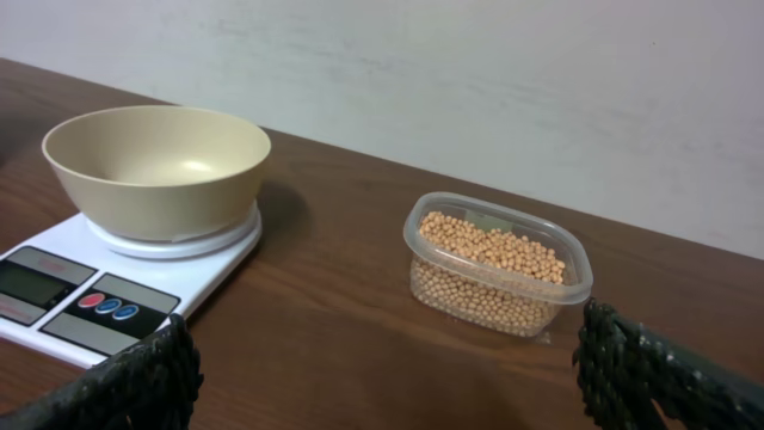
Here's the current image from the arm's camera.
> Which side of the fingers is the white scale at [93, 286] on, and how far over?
21.1 centimetres left.
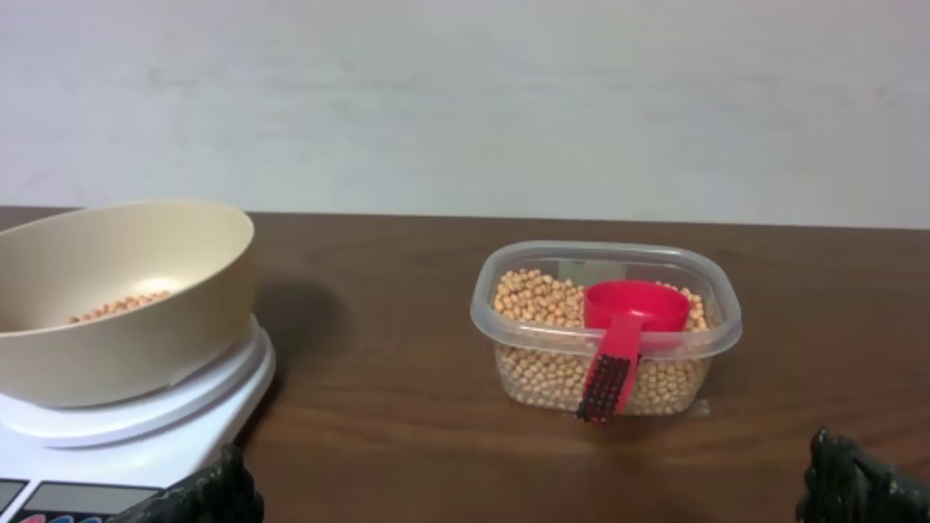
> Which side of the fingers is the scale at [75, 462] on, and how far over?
23.3 centimetres left.
